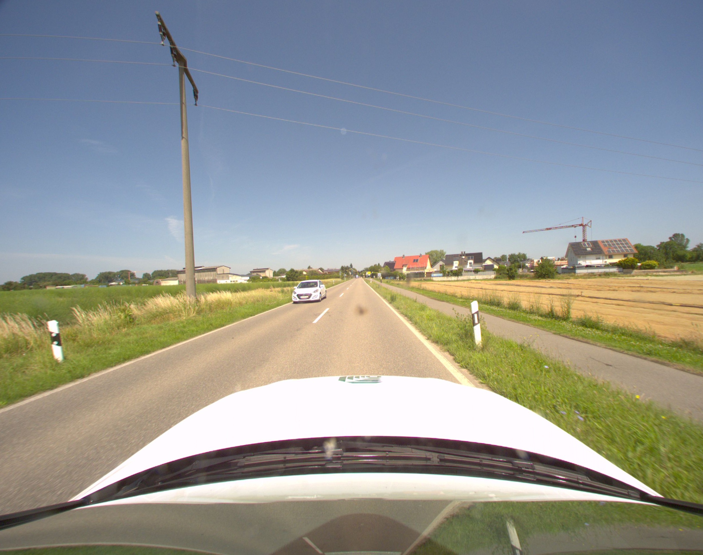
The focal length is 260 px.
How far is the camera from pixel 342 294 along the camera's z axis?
885 inches

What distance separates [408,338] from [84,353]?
24.5 feet

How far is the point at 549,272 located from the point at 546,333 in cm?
8850

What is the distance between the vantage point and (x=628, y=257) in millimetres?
76036

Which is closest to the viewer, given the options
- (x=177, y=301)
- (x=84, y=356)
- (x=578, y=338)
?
(x=84, y=356)

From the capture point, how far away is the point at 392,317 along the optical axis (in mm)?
9640

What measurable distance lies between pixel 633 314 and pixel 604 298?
9.85 meters

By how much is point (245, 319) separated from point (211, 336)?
293cm

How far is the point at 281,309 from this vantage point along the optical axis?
1355cm

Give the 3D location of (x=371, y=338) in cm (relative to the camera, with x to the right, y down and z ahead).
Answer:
(37, 152, 646)

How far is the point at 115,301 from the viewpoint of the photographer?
42.9ft

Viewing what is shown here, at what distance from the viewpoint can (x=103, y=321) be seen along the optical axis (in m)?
8.72

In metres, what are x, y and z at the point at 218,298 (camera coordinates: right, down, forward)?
(-7.14, 1.14, 13.61)

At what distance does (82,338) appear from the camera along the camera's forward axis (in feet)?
25.2

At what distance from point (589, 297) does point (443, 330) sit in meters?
20.1

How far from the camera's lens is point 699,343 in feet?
20.1

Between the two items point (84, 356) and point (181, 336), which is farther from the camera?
point (181, 336)

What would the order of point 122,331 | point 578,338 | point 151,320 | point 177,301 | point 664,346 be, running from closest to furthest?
point 664,346 < point 578,338 < point 122,331 < point 151,320 < point 177,301

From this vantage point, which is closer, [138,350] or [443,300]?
[138,350]

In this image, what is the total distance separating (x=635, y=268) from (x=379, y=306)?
10160cm

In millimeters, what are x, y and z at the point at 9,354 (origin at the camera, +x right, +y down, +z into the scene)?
(-8116, 1806, 6156)

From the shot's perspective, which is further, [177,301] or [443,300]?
[443,300]

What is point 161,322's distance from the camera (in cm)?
1009
